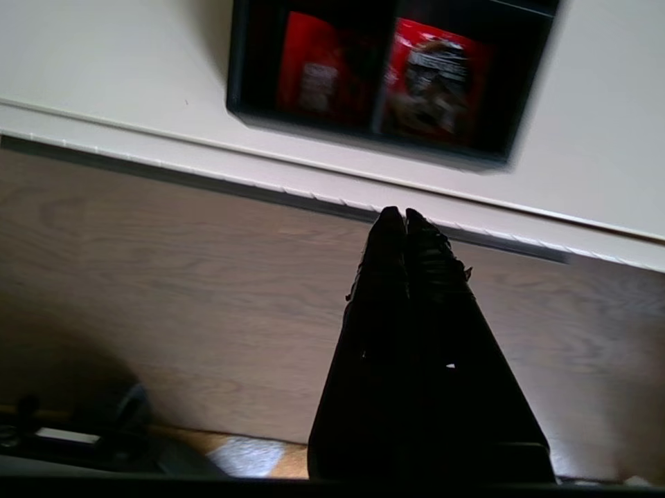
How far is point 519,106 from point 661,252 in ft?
0.606

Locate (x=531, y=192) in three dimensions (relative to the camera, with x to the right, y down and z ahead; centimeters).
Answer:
(13.7, -3.9, 30.0)

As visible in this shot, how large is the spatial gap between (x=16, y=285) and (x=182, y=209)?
0.301 meters

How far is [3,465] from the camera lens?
0.528 metres

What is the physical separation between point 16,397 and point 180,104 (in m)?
0.749

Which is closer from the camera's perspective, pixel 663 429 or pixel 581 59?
pixel 581 59

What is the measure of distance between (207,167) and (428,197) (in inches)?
5.92

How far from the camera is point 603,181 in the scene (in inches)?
11.71

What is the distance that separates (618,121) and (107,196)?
2.358 feet

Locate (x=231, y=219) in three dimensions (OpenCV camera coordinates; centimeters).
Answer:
(-16.5, -4.9, 74.5)

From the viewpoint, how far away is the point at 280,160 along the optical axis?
0.998 ft

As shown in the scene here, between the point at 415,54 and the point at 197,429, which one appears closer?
the point at 415,54

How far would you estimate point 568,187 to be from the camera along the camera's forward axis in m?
0.299

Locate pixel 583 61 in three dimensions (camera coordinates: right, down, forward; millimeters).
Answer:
(168, -126, 288)

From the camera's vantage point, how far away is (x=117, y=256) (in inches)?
29.71

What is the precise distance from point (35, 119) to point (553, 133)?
34.3 centimetres

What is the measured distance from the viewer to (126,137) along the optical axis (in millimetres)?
304

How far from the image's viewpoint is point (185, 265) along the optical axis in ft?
2.476

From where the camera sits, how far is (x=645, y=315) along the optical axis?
0.747m

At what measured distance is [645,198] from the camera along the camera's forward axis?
0.981ft

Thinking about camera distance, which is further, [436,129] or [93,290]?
[93,290]
